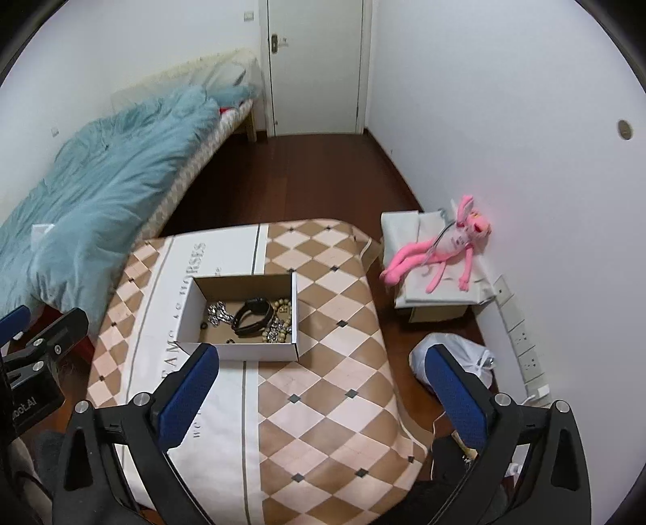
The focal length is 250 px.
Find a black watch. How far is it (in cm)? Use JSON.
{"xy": [259, 307], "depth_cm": 39.9}
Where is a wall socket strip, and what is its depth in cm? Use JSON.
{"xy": [523, 343], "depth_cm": 52.7}
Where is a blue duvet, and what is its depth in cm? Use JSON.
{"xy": [151, 144], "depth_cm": 68.3}
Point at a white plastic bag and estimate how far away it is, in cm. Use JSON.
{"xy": [476, 360], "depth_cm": 59.8}
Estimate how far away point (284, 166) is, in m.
1.661
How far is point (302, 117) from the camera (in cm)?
196.7
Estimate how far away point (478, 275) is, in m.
0.737
